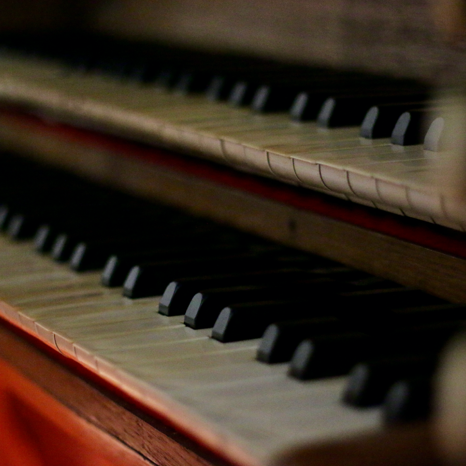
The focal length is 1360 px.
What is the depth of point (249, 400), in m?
0.561
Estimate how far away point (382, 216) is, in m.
0.748
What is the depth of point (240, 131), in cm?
75.7
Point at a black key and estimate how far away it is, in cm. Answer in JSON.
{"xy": [364, 346], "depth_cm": 59.5}
